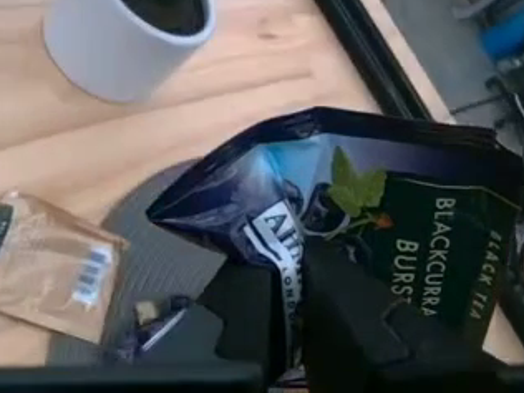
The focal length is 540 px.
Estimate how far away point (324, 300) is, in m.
0.078
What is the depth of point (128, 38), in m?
0.321
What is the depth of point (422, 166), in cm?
10.5
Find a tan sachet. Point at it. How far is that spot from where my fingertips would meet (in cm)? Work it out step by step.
Where the fingertips would meet: pixel (284, 264), depth ≈ 11.0 cm
Tan sachet: pixel (40, 276), depth ≈ 27.9 cm
Forward = object depth - fingertip depth = 27.9 - 11.0 = 16.9 cm
Right of the fingertips ≈ -11.1 cm
Down from the fingertips ≈ 3.6 cm
Straight-line distance = √(forward² + right² + down²) = √(16.9² + (-11.1)² + 3.6²) = 20.5 cm
